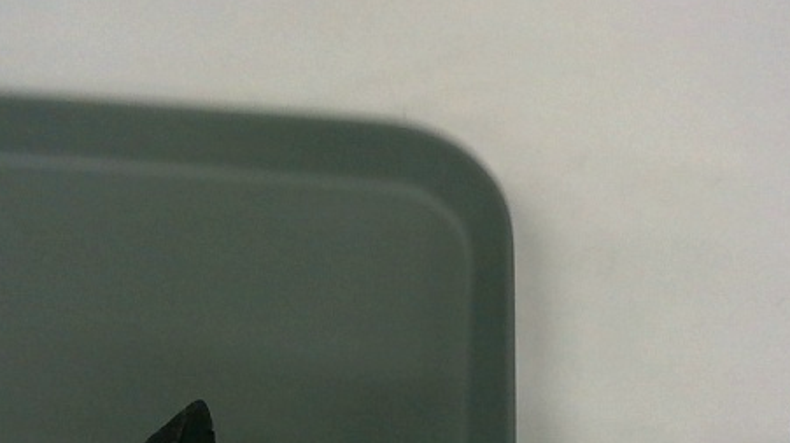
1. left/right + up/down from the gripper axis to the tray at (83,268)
It's 103 millimeters to the left and 25 millimeters down.
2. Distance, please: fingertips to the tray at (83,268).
Close to 135 millimeters.
